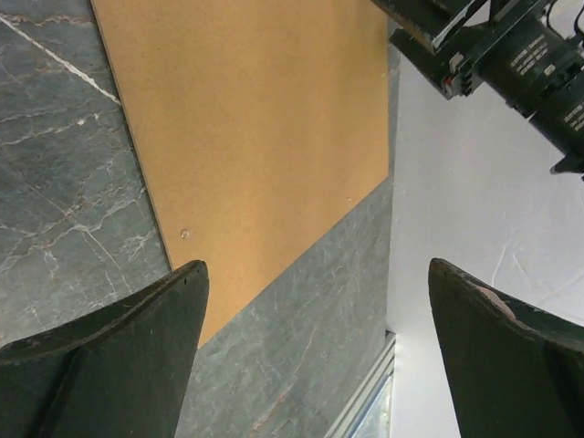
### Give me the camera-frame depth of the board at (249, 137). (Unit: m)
0.255 metres

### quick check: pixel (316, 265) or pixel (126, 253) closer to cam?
pixel (126, 253)

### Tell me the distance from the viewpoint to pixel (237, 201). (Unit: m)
0.257 metres

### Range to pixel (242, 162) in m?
0.254 metres

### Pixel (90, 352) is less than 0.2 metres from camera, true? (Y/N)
Y

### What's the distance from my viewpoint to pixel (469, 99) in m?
0.442 metres

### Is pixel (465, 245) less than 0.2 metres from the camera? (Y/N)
N

